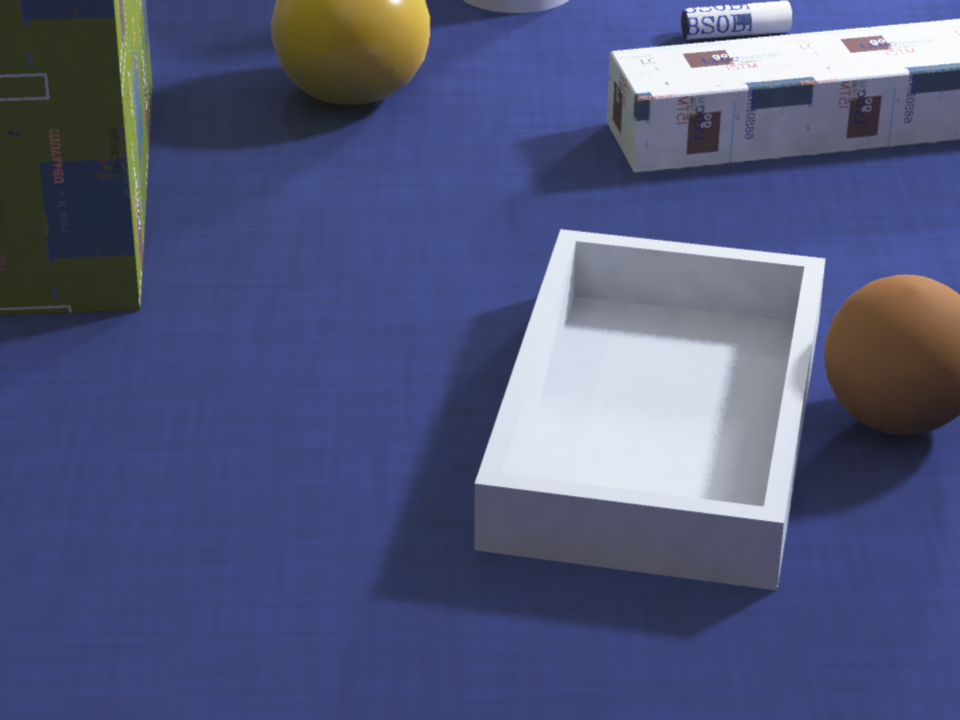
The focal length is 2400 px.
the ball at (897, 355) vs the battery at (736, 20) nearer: ball
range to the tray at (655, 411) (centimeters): 86.6
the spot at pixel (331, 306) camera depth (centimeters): 92.8
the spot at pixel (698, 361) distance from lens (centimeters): 89.3
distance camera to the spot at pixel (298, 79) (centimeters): 104.4
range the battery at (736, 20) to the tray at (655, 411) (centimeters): 30.9
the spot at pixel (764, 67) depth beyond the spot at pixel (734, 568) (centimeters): 23.4
